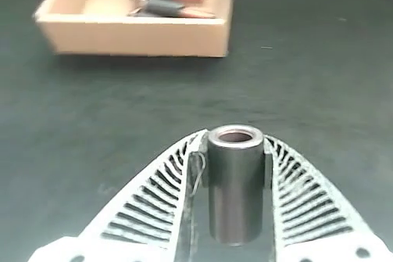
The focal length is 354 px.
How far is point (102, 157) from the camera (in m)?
0.27
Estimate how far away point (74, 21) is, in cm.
29.4
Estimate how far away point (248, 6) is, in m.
0.38
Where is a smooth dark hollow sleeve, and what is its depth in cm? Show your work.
Location: (234, 194)
Opposite edges: (236, 124), (236, 245)
Size in pixels = 245 − 124 = 121 px
Physical size ≈ 4.2 cm
Distance = focal length × physical size / size in pixels = 354 × 4.2 / 121 = 12.3 cm
